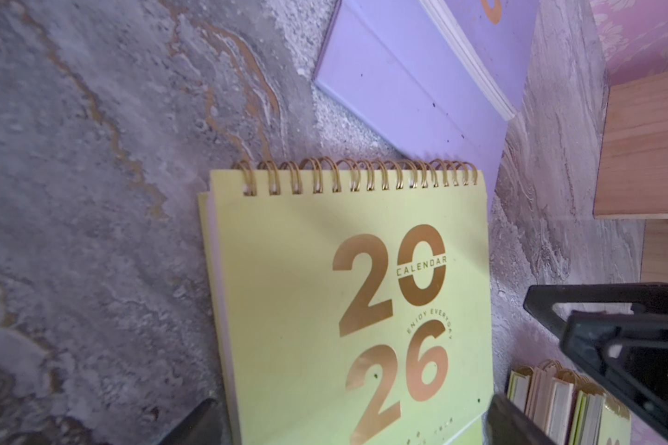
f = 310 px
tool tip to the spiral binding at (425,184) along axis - 84 mm
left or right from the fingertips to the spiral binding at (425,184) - right
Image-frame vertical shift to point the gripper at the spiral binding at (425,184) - up
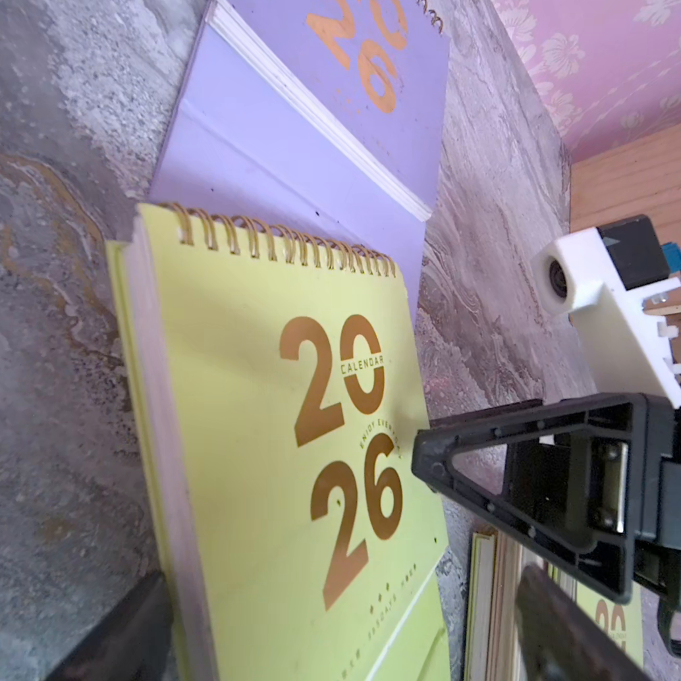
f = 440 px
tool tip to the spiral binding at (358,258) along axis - 124 mm
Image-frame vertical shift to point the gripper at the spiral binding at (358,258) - up
